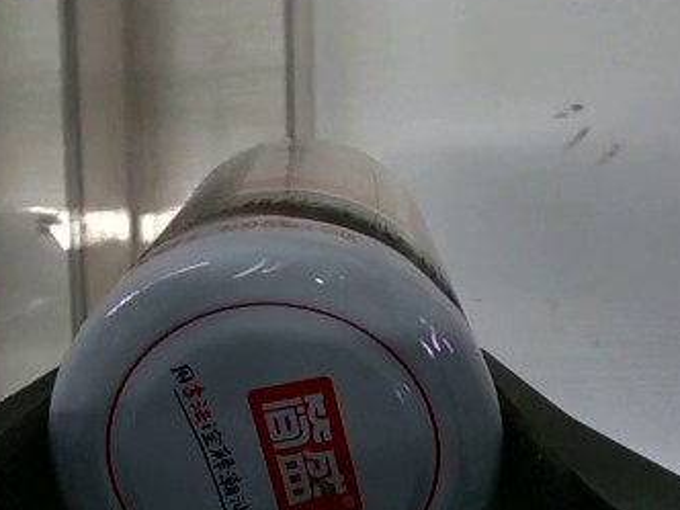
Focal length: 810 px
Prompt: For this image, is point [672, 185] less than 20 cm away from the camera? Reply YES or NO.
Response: NO

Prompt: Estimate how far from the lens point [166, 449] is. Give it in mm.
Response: around 106 mm

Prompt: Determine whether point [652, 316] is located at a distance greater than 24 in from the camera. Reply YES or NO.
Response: NO

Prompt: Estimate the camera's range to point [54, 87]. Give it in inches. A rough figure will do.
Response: around 13 in

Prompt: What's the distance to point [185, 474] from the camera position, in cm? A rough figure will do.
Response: around 11 cm

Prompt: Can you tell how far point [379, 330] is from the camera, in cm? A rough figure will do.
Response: around 10 cm

